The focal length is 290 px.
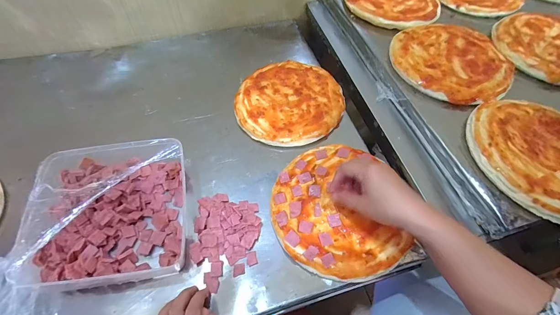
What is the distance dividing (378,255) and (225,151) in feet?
0.97

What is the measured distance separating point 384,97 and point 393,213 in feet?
0.87

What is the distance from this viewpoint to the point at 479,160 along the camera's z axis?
1.299 feet

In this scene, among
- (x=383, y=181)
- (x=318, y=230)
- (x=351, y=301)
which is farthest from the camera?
(x=351, y=301)

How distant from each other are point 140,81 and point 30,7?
219 mm

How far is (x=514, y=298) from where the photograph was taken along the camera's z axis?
0.909 feet

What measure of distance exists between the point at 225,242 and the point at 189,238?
0.06m

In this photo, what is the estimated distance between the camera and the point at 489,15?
60.0cm

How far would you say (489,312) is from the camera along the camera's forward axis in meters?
0.29

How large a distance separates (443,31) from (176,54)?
0.57m

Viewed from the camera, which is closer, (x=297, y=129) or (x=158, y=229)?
(x=158, y=229)

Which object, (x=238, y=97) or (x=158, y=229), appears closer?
(x=158, y=229)

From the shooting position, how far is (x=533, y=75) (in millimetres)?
513

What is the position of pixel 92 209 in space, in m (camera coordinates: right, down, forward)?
(-0.277, 0.077, 0.426)

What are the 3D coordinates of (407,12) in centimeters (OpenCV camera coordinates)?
(25.4, -28.9, 57.5)

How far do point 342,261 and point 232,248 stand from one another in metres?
0.15

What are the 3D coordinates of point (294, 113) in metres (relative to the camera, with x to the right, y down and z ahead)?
(0.027, -0.078, 0.519)

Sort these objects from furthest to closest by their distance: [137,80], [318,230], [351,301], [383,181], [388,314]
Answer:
[351,301], [137,80], [388,314], [318,230], [383,181]

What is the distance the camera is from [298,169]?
18.30 inches

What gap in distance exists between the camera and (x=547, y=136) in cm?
42.8

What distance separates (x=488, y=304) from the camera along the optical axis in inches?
11.36

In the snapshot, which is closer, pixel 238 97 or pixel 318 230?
pixel 318 230

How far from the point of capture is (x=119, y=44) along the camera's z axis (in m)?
0.64
